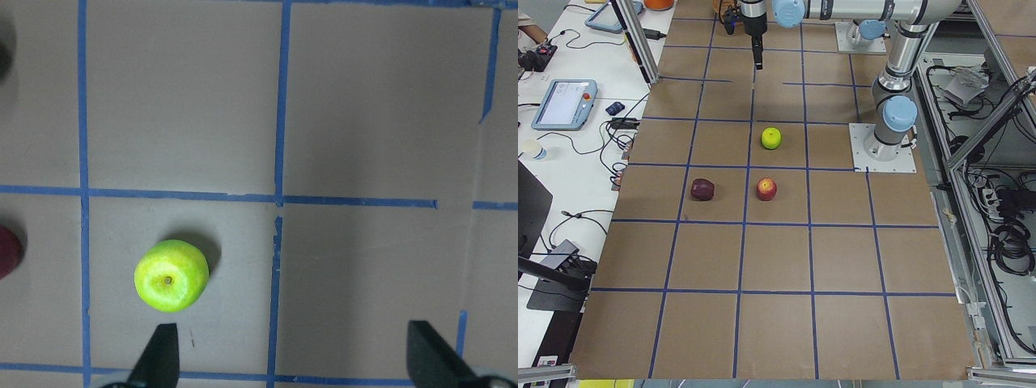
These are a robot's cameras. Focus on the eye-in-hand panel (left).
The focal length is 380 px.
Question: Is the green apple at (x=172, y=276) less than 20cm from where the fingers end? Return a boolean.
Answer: false

